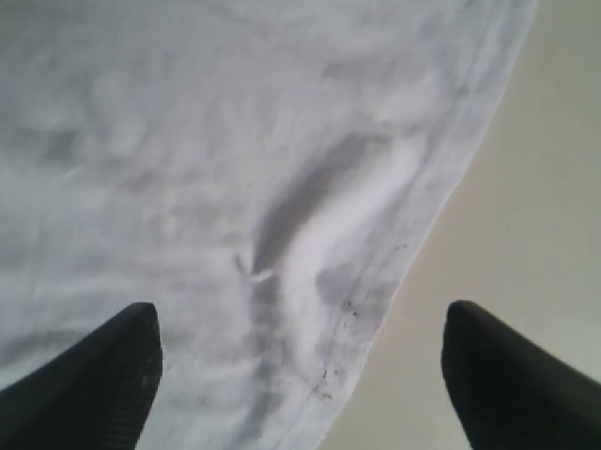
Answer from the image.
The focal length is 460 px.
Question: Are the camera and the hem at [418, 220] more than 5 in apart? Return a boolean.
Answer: True

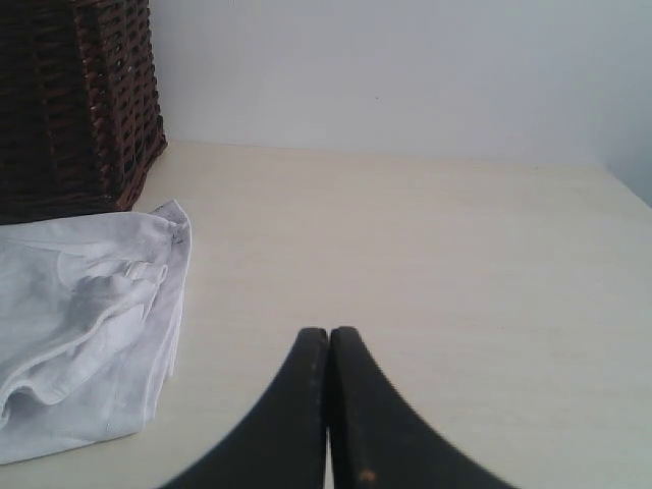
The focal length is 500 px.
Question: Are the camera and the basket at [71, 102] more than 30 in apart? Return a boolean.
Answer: False

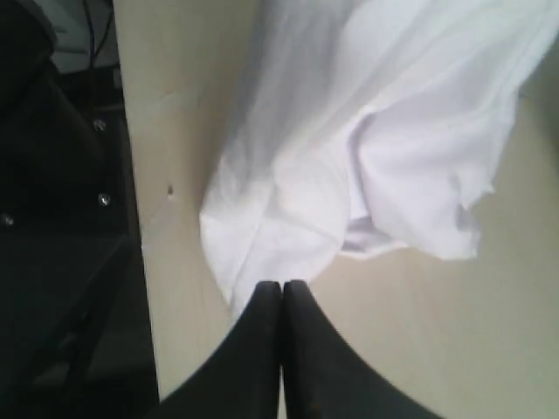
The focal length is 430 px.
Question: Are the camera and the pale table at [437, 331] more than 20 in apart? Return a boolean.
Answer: False

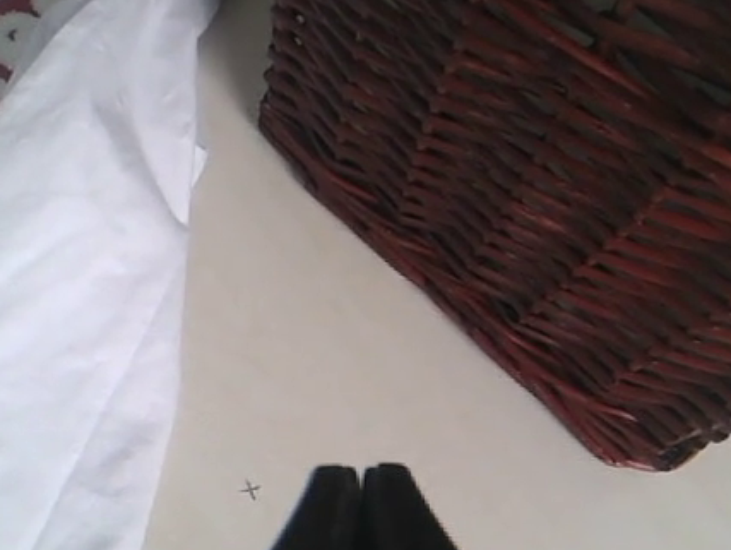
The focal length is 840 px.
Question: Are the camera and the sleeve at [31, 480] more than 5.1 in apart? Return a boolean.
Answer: True

